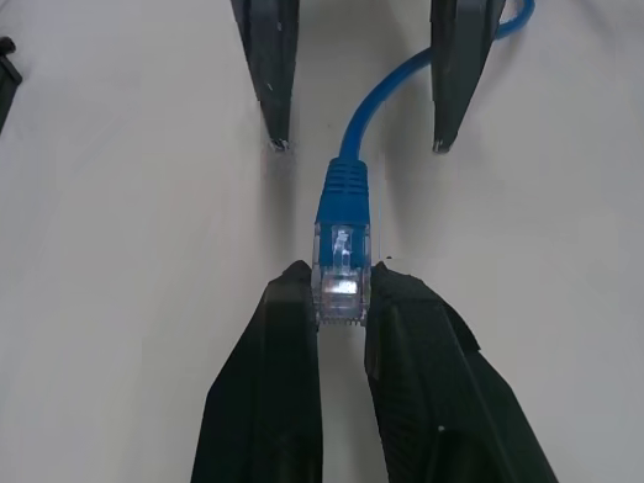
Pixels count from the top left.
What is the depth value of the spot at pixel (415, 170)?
17.5 centimetres.
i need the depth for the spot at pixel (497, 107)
18.5 centimetres.
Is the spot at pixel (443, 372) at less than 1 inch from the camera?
No.
